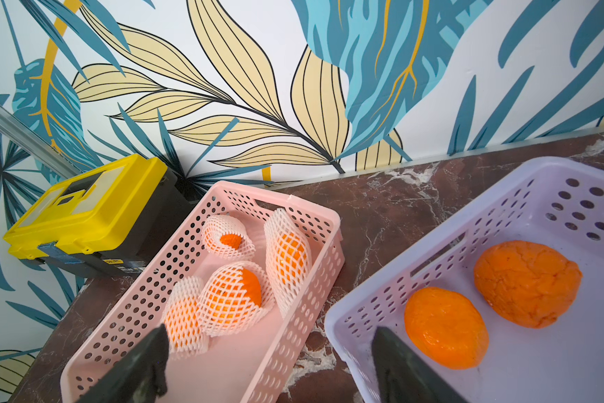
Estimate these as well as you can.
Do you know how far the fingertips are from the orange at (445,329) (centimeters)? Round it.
19 cm

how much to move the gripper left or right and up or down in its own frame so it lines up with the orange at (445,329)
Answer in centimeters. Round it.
right: 15 cm / down: 9 cm

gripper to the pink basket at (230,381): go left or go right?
left

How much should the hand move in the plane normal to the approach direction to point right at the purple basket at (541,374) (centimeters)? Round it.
right: 23 cm / down: 11 cm

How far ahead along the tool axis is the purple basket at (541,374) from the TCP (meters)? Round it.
0.05 m

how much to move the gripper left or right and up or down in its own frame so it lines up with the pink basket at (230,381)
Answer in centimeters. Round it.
left: 5 cm / down: 22 cm

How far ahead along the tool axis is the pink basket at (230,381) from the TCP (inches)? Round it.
4 in

